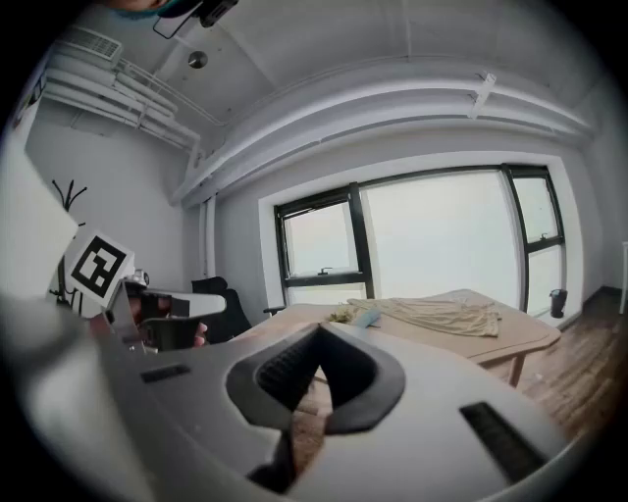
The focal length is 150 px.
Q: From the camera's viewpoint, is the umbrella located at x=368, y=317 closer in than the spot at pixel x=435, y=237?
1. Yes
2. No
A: 1
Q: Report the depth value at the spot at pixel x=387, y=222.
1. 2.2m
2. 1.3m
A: 2
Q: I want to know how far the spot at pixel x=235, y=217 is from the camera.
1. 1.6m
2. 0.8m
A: 1
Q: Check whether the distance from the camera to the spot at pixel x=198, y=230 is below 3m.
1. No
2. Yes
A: 2
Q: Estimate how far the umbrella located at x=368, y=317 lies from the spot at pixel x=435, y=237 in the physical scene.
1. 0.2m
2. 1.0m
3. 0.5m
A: 2
